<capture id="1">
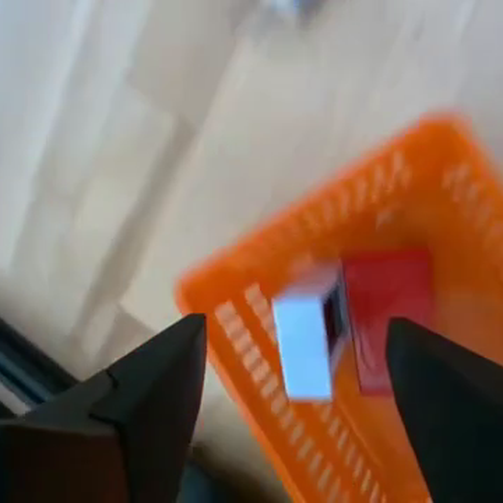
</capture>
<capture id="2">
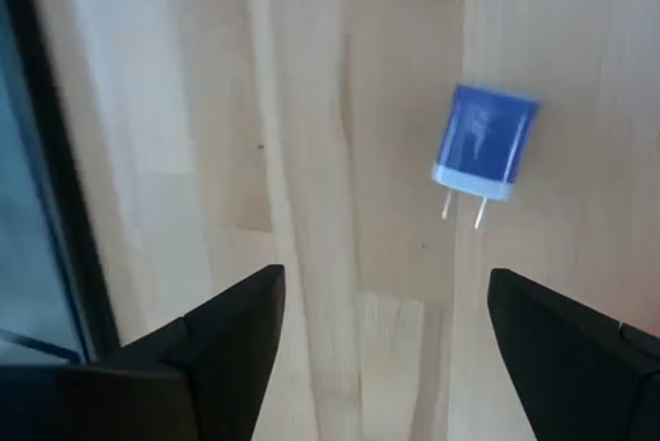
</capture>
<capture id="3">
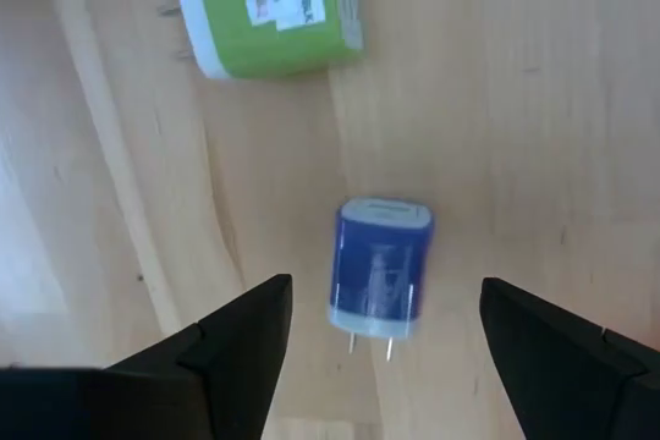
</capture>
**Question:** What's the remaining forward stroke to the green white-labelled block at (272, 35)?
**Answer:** approx. 0.2 inches

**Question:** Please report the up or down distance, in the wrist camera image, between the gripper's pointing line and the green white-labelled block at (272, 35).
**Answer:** 2.6 inches up

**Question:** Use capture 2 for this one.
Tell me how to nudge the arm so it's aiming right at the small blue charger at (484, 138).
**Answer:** 1.4 inches to the right and 1.2 inches up

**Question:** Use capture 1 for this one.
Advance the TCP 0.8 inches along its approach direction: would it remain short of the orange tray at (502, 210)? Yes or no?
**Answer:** yes

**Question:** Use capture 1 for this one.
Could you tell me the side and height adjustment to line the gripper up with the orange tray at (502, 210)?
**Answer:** 2.5 inches to the right and 0.9 inches up

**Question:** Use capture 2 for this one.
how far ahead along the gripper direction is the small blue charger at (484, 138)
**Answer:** approx. 1.6 inches

